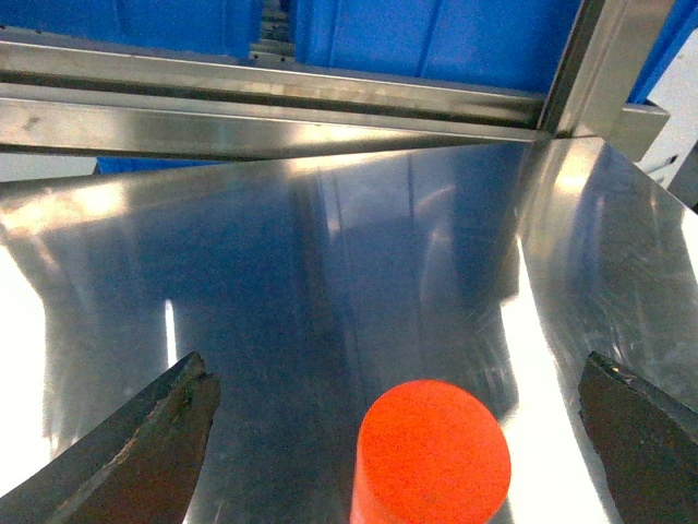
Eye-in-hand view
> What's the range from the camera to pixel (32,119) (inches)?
14.3 inches
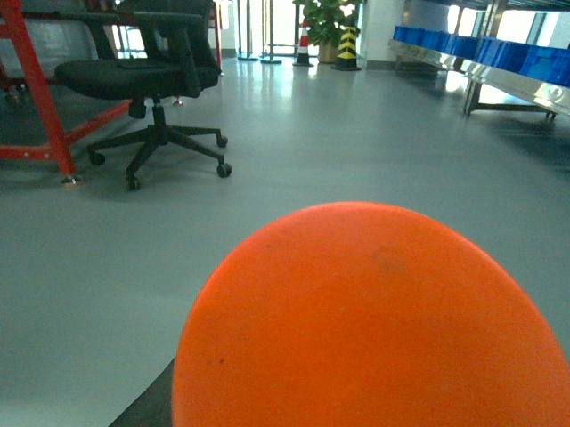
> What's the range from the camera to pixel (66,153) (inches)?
55.7 inches
